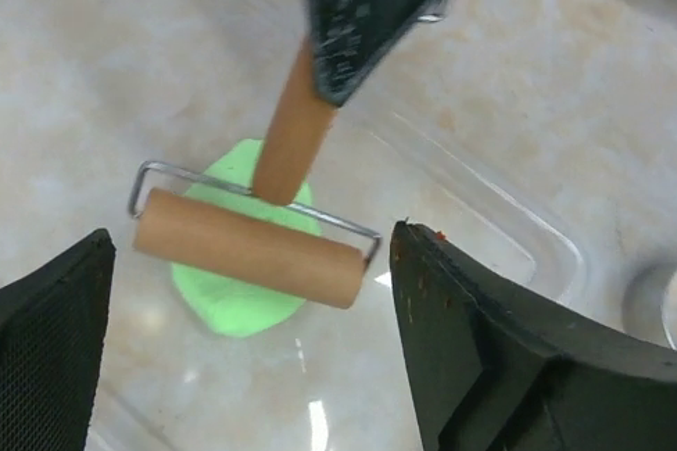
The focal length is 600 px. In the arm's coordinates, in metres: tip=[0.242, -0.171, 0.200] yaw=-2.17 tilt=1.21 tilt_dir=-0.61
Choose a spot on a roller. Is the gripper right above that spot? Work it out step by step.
Roller: pixel (192, 233)
Spot straight below the gripper: (252, 312)
Offset right in the image ≈ -0.027 m
Offset up in the image ≈ 0.026 m
Image right, in the arm's axes = (cos(yaw), sin(yaw)) = (cos(-2.17), sin(-2.17)) = (-0.564, -0.826)
Image up, in the arm's axes = (-sin(yaw), cos(yaw)) = (0.826, -0.564)
Move = offset right × image right + offset up × image up = -0.027 × (-0.564, -0.826) + 0.026 × (0.826, -0.564) = (0.037, 0.008) m
Goal = tip + move = (0.242, -0.171) + (0.037, 0.008) = (0.279, -0.163) m
Distance to move = √(0.037² + 0.008²) = 0.038 m
Lined up (within 0.02 m)? 0.038 ≥ 0.02, so no
